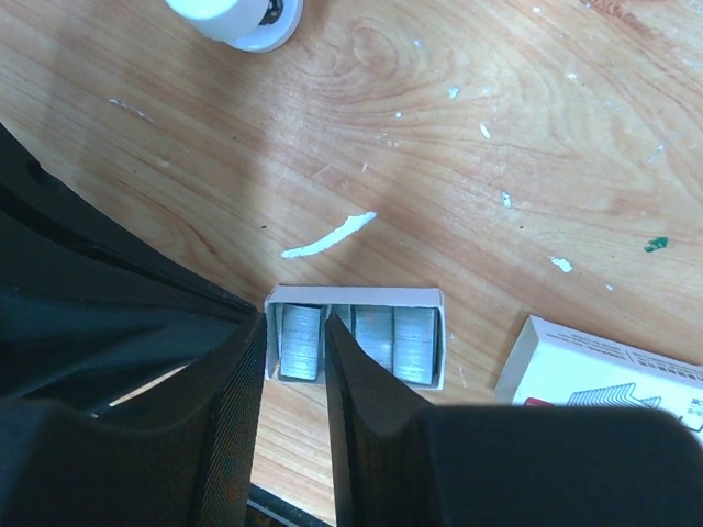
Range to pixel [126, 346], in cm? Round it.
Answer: Somewhere near 13 cm.
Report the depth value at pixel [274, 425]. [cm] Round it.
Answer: That's 18 cm.
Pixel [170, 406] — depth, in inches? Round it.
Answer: About 3 in.
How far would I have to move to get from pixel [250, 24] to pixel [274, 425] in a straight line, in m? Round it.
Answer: Roughly 0.14 m.
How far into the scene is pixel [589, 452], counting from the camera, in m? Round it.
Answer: Roughly 0.03 m.
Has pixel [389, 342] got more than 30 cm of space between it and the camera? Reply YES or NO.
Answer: NO
